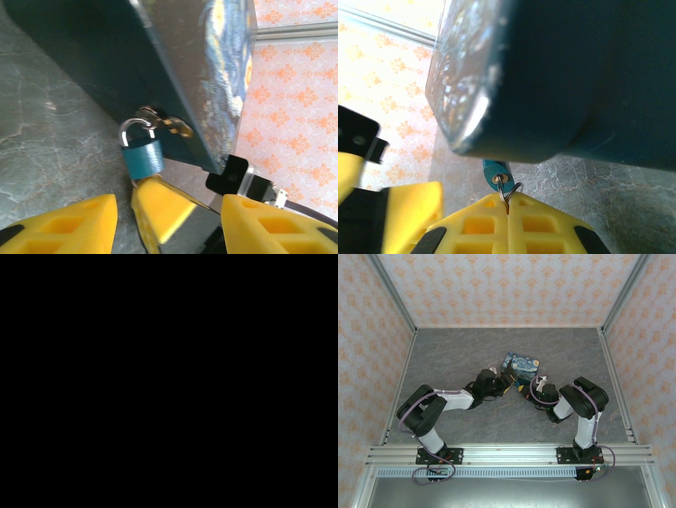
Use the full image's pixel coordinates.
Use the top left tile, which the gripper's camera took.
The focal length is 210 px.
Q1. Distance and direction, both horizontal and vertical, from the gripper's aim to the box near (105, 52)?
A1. Slide 2.7 centimetres left and 6.2 centimetres up.

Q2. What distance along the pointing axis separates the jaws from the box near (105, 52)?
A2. About 2.4 centimetres, forward only.

